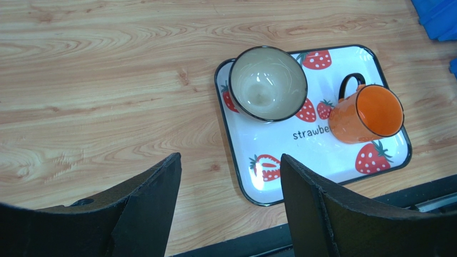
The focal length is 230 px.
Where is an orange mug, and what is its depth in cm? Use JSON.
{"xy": [373, 115], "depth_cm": 41.6}
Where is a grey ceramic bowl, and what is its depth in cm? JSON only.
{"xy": [267, 77], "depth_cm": 41.7}
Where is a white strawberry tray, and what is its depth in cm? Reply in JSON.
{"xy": [299, 136], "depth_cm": 42.7}
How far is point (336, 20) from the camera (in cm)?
51.5
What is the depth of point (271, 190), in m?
0.393
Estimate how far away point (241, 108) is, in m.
0.350
